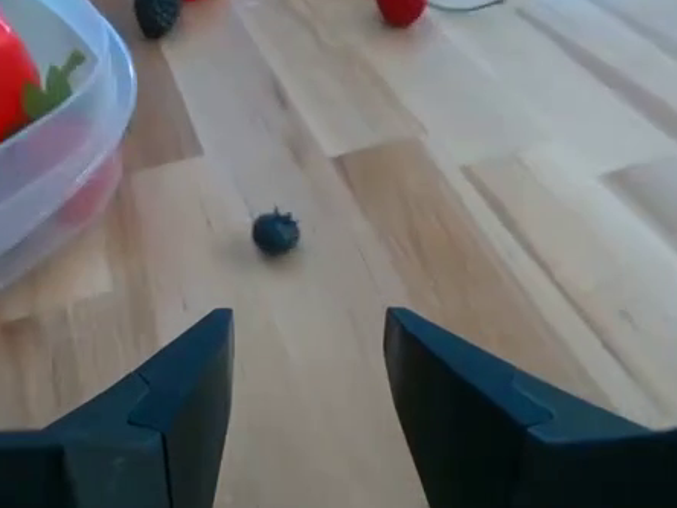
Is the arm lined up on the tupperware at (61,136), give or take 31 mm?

no

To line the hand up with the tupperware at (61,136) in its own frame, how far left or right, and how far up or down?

67 mm left, 36 mm up

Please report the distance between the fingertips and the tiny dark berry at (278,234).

around 56 mm

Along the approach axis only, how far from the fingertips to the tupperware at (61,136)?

around 39 mm

